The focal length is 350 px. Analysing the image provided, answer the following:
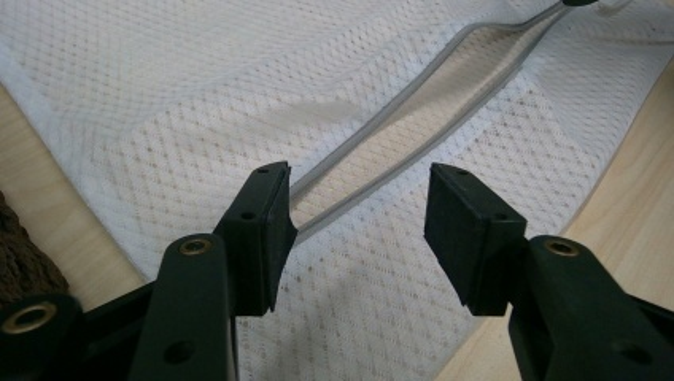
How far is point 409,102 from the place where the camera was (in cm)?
19.9

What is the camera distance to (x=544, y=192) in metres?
0.17

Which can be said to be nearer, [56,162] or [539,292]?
[539,292]

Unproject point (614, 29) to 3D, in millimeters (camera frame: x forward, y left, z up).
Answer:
(248, -200, 117)

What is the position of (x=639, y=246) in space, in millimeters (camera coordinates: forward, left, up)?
(166, -147, -27)

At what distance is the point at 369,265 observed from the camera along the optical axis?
147 mm

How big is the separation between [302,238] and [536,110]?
138mm

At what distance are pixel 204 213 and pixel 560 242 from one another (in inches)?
5.04

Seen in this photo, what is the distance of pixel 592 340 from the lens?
0.165 feet

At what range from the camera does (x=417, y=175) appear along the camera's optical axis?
0.17m

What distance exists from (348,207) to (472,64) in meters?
0.13

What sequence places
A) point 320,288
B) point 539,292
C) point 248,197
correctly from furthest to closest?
point 320,288
point 248,197
point 539,292

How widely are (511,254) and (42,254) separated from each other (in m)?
0.16

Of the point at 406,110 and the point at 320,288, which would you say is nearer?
the point at 320,288

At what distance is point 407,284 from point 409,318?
0.043 ft

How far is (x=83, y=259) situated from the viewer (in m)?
0.14

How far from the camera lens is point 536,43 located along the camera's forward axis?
0.23 meters

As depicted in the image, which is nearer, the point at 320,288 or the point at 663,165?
the point at 320,288

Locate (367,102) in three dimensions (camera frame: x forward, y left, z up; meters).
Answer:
(0.180, -0.016, 0.046)

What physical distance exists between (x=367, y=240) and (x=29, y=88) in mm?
191

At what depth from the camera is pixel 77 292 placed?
0.437ft

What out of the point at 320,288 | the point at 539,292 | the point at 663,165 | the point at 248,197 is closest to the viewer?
the point at 539,292

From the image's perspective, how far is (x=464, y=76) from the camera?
0.697ft
